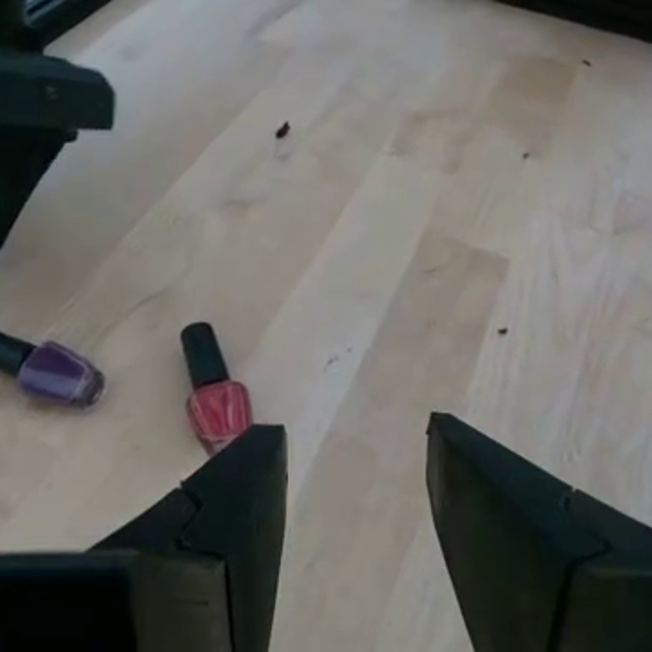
### Would choosing the purple bottle near (60, 379) be an error if the request was for whichever of the purple bottle near (60, 379) and the red bottle near (220, 399) is further left in the image?
No.

### If I want to set a napkin beside the red bottle near (220, 399) on the side away from the purple bottle near (60, 379), which side of the red bottle near (220, 399) is that in the image, right or left?
Right.

